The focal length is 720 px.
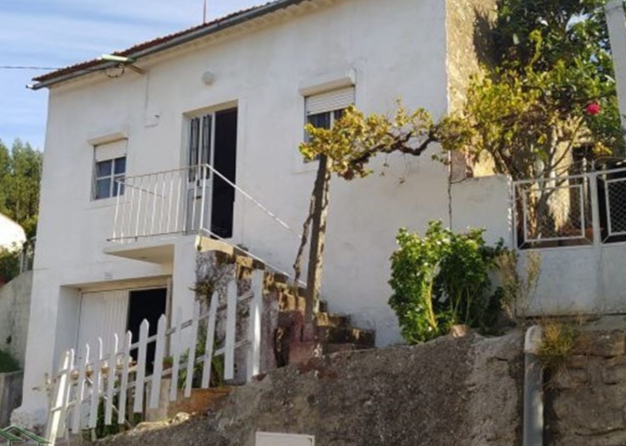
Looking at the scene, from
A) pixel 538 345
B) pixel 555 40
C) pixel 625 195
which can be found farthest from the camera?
pixel 555 40

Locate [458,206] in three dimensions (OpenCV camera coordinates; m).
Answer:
(1.67, -0.19, 8.27)

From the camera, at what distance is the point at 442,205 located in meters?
8.46

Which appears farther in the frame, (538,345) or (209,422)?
(209,422)

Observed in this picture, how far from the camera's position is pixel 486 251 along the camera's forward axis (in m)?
7.51

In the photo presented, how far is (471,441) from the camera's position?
4.54m

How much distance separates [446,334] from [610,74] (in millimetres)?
4871

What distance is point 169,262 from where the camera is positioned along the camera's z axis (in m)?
10.5

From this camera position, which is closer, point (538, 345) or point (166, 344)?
point (538, 345)

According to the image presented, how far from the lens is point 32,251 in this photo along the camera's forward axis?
749 inches

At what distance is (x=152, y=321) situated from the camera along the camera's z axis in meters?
11.7

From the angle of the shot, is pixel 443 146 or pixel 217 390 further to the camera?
pixel 443 146

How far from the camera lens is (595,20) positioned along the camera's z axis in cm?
968

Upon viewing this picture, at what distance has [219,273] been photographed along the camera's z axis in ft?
27.2

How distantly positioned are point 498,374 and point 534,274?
2276 mm

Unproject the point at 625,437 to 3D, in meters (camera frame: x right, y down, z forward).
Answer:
(1.79, 1.23, 4.07)

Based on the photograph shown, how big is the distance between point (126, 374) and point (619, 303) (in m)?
4.57

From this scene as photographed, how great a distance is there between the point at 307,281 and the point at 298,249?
2.09 m

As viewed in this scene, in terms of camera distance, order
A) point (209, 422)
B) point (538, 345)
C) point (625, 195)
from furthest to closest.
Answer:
point (625, 195)
point (209, 422)
point (538, 345)

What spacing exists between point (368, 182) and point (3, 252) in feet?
47.0

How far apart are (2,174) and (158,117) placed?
69.4ft

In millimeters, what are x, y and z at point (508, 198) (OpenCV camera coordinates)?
(2126, -266, 7840)

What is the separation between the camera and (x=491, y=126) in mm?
8051
